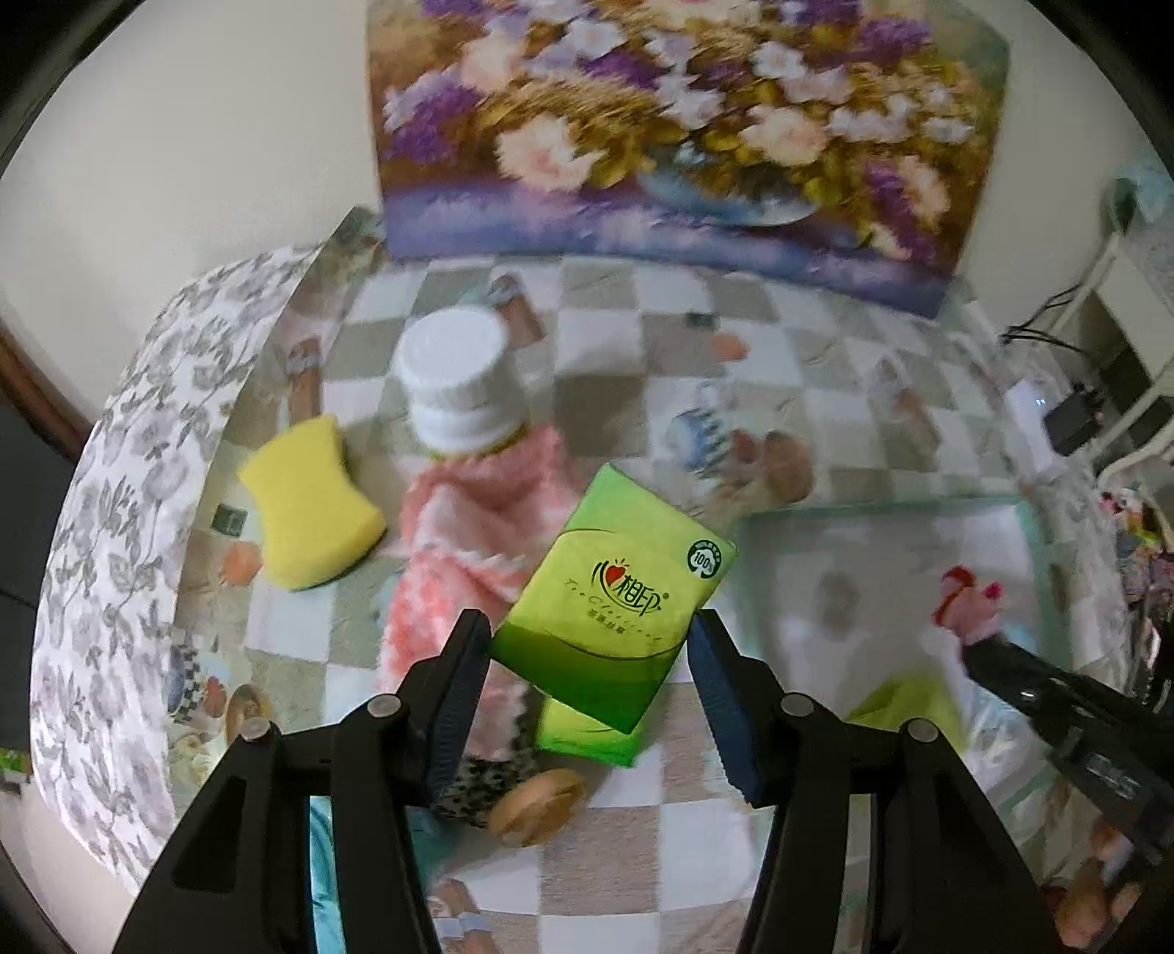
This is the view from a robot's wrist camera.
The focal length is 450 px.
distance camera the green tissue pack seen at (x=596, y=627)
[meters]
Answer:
The distance from the camera to the green tissue pack seen at (x=596, y=627) is 0.113 meters.
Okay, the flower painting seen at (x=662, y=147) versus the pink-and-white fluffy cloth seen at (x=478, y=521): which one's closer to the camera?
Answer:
Weighing the flower painting seen at (x=662, y=147) against the pink-and-white fluffy cloth seen at (x=478, y=521) for camera distance, the nearer is the pink-and-white fluffy cloth.
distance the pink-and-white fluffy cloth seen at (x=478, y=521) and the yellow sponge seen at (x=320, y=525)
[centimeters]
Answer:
Measured in 3D, the distance from the pink-and-white fluffy cloth seen at (x=478, y=521) to the yellow sponge seen at (x=320, y=525) is 9.9 centimeters.
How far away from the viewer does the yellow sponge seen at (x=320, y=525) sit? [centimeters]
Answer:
The z-distance from the camera to the yellow sponge seen at (x=320, y=525) is 21.5 centimeters.
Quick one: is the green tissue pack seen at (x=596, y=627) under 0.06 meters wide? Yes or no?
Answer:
Yes
